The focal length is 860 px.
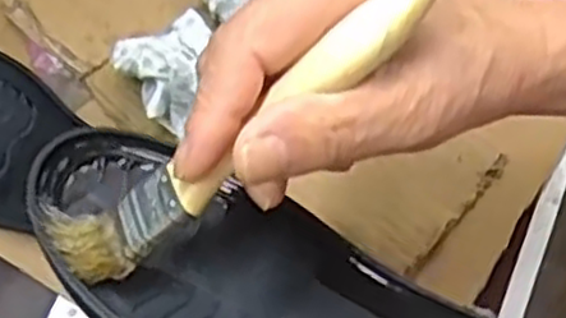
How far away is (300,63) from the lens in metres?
0.250

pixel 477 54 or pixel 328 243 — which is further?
pixel 328 243

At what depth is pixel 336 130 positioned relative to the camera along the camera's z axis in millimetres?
240

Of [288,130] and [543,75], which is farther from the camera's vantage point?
[543,75]

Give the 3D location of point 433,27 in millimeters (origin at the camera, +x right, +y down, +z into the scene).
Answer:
(44, -39, 257)

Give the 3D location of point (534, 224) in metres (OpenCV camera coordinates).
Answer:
(0.131, 0.034, 0.450)

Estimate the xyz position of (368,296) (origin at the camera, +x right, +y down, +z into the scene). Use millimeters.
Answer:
(28, 46, 285)

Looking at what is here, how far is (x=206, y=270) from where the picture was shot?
11.33 inches

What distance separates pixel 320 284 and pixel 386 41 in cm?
8.9

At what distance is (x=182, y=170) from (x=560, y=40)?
0.431 ft

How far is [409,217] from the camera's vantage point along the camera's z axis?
418 millimetres

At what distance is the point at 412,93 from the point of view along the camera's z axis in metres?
0.249

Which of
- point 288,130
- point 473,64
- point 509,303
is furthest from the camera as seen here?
point 509,303

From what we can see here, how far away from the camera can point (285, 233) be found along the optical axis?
297 mm

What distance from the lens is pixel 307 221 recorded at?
11.86 inches

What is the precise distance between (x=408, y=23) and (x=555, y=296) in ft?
3.690

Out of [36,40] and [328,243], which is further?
[36,40]

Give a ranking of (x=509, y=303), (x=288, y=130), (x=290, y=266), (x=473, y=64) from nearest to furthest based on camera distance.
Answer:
(x=288, y=130), (x=473, y=64), (x=290, y=266), (x=509, y=303)

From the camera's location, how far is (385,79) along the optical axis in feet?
0.819

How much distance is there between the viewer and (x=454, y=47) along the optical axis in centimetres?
25.9

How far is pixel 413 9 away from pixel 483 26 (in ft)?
0.136

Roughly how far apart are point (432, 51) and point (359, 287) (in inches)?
3.25

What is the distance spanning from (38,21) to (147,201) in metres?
0.228
